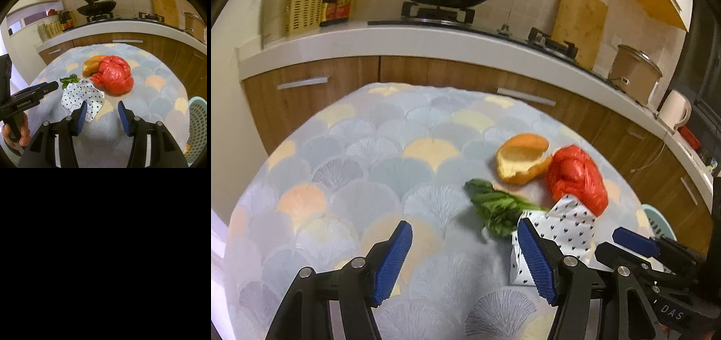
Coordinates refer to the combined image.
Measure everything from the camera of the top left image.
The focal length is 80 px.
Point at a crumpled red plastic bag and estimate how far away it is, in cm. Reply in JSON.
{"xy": [115, 74], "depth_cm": 14.3}
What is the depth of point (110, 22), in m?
0.260
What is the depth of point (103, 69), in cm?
15.5
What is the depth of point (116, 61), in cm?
15.7
